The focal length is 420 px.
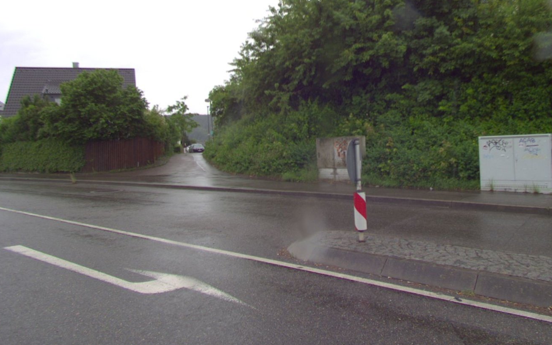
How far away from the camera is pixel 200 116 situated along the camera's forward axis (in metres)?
47.5

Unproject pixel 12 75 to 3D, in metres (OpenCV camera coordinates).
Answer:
(-23.55, -8.49, 38.36)

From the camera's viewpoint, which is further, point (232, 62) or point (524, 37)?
point (232, 62)

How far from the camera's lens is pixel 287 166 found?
16479 millimetres

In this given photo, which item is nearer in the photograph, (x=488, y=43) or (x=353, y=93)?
(x=488, y=43)

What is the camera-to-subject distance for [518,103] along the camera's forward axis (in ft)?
45.0

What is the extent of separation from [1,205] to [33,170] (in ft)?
46.1

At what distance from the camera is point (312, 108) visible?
1746cm

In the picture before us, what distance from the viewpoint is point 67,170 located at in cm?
2361

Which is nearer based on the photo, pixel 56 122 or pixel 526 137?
pixel 526 137

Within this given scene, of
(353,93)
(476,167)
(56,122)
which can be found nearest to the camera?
(476,167)

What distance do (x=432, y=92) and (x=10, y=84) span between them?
37.5 m

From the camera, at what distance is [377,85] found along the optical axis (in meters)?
17.6

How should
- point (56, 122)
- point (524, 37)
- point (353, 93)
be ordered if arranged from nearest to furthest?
1. point (524, 37)
2. point (353, 93)
3. point (56, 122)

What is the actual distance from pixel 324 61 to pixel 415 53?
3.59m

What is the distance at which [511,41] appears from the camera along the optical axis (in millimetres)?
13399

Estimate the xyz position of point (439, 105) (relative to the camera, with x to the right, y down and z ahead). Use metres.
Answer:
(6.10, -2.41, 15.31)

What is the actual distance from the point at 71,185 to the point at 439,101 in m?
16.1

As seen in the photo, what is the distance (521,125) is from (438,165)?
9.94 feet

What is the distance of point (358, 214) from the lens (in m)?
14.7

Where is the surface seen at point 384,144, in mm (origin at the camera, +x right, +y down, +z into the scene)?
(3759, -924, 14432)

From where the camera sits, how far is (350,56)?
15.2m

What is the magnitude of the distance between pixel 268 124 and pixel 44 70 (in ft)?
96.2
